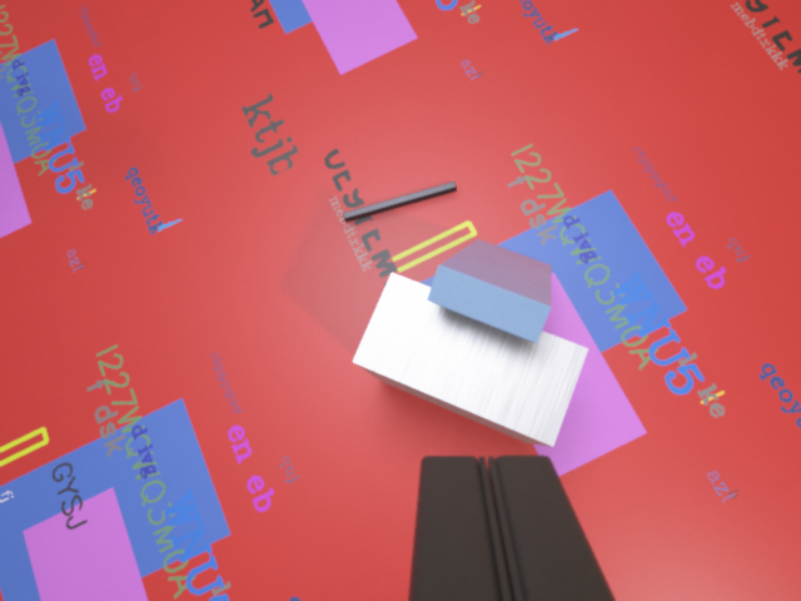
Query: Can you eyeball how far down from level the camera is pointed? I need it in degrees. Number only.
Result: 75
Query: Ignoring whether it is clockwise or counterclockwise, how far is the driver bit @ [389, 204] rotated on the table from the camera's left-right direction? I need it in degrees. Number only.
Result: 15
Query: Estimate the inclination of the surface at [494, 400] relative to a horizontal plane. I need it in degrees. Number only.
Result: 0
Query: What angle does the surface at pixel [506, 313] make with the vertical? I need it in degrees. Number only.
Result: 64
